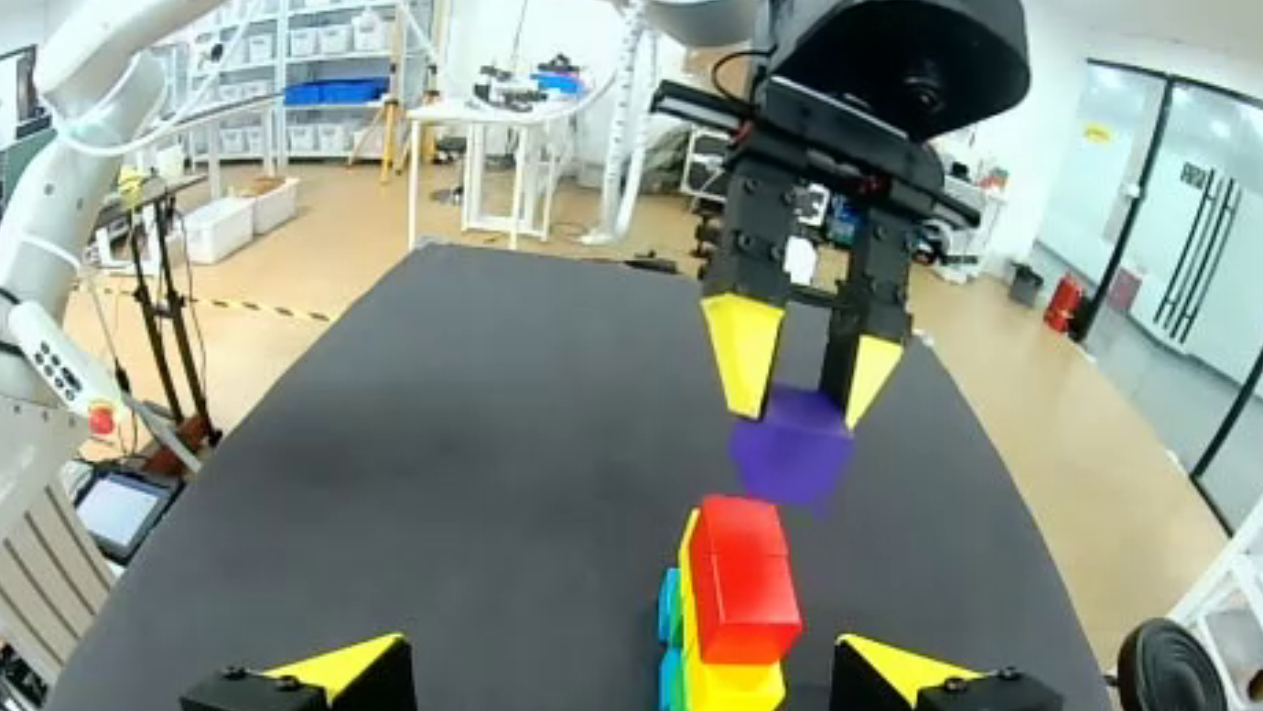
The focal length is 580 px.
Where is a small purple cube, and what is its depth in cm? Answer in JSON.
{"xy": [786, 454], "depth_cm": 18.6}
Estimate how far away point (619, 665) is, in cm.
28.8
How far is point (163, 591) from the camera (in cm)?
25.0
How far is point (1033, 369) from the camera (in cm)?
268.0
